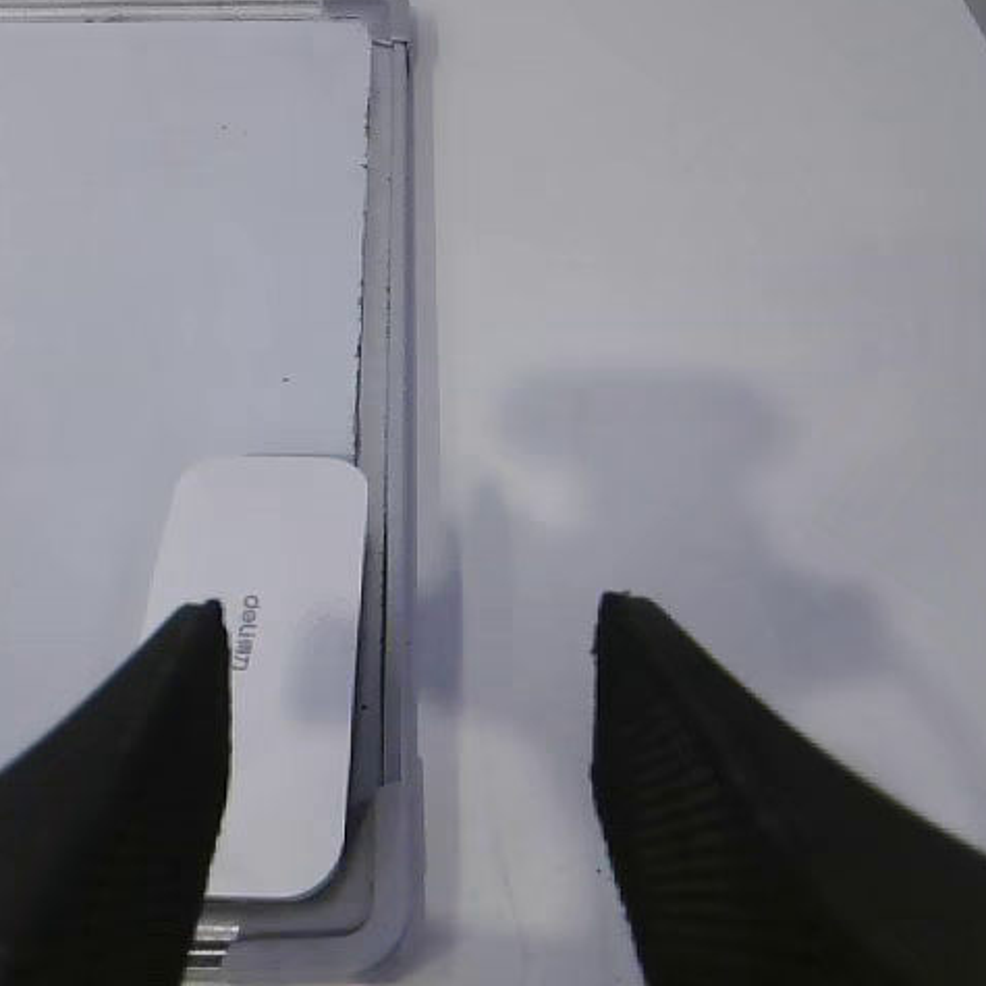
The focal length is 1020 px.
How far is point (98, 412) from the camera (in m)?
0.374
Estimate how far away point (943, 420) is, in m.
0.374
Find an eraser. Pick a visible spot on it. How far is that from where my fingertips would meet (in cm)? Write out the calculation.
Where the fingertips would meet: pixel (408, 663), depth ≈ 12.1 cm
Eraser: pixel (268, 636), depth ≈ 28.2 cm
Forward = object depth - fingertip depth = 28.2 - 12.1 = 16.1 cm
Right of the fingertips ≈ -4.0 cm
Down from the fingertips ≈ 2.6 cm
Distance = √(forward² + right² + down²) = √(16.1² + (-4.0)² + 2.6²) = 16.8 cm
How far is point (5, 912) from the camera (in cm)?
6.4
